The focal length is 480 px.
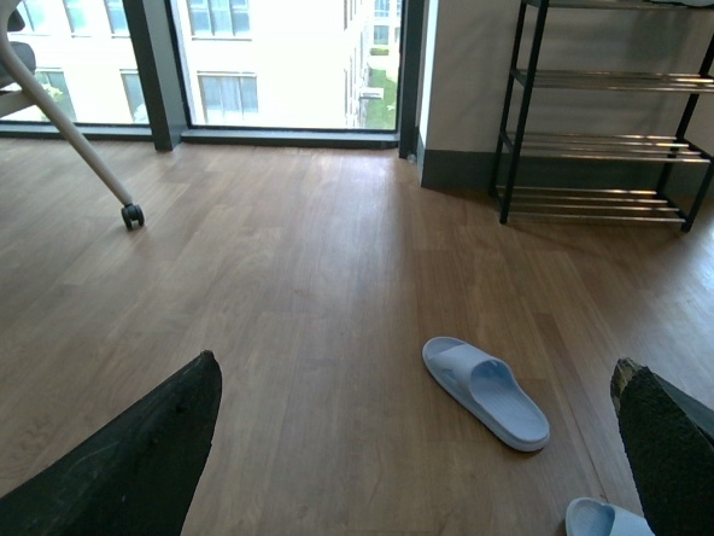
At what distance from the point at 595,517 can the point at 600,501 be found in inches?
0.88

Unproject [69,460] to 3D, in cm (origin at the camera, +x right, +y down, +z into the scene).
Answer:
(-4.1, 2.8, 7.0)

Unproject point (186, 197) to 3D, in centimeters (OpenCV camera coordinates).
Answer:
(-49.4, -20.5, 140.3)

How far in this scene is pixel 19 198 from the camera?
1404mm

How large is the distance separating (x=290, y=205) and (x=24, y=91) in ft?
2.083

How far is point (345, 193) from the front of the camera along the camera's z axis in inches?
55.31

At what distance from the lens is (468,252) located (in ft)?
3.654

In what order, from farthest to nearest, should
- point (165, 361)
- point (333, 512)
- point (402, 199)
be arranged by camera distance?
1. point (402, 199)
2. point (165, 361)
3. point (333, 512)

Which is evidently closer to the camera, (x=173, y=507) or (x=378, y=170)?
(x=173, y=507)

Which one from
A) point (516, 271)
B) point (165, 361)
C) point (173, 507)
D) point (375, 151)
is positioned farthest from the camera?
point (375, 151)

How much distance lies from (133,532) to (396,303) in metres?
0.876

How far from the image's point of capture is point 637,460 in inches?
3.47

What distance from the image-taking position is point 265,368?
31.14 inches

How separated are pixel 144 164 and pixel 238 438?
125.2 centimetres

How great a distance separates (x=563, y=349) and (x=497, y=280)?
231 mm

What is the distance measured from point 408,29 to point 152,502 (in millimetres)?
1593

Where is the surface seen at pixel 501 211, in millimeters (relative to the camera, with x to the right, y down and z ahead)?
(378, -147, 1252)

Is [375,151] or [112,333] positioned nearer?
[112,333]

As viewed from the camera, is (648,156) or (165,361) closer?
(165,361)

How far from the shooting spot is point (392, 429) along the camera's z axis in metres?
0.692

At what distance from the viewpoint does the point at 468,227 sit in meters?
1.220

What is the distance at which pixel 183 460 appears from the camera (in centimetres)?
8.5

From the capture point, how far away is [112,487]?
66 millimetres
